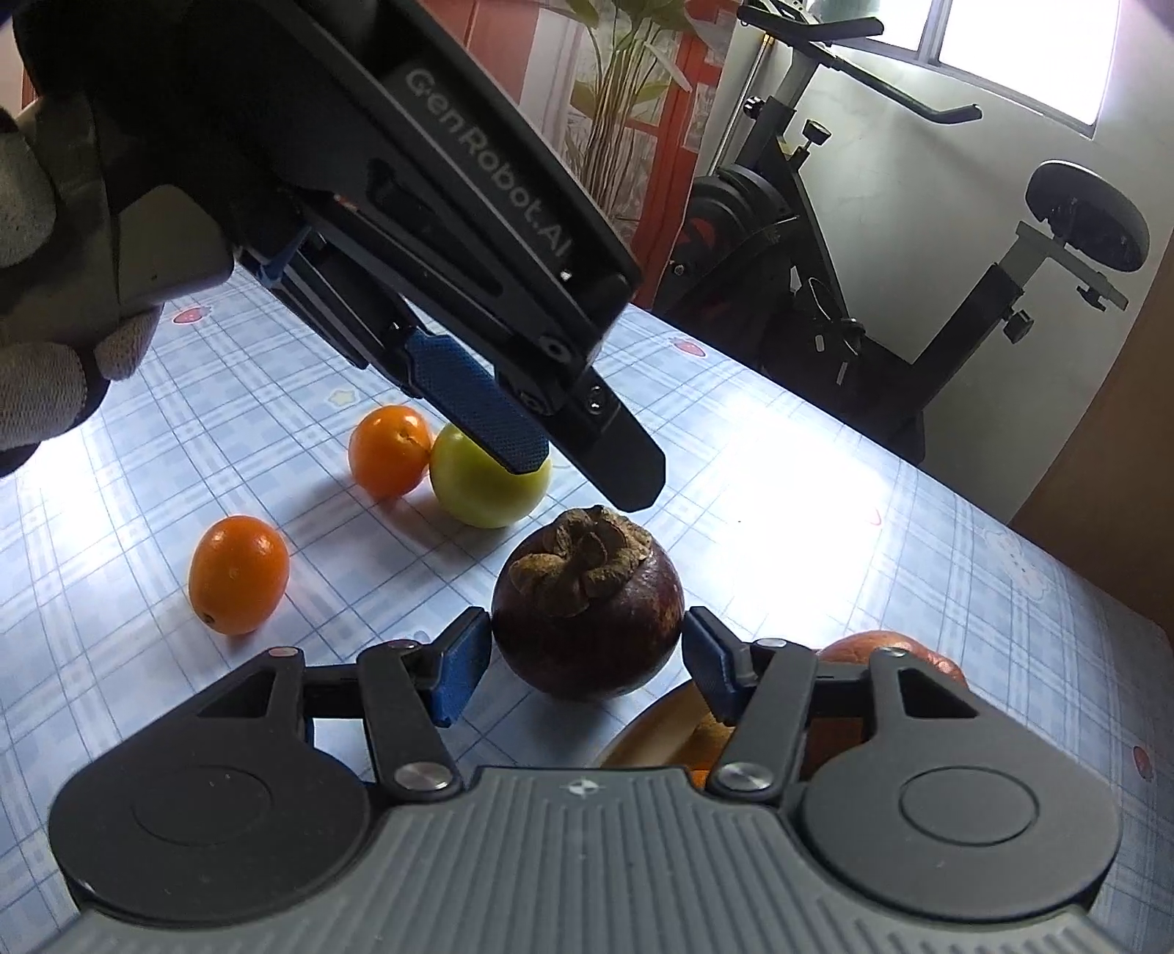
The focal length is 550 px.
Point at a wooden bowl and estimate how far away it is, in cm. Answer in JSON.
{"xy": [661, 727], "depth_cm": 13.4}
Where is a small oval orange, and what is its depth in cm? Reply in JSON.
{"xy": [239, 562], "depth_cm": 14.3}
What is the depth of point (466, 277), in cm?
8.3
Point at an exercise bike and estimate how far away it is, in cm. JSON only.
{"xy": [957, 328], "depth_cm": 68.4}
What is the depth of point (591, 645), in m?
0.12
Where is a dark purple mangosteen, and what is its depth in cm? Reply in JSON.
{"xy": [588, 610], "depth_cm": 11.8}
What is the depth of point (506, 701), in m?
0.16
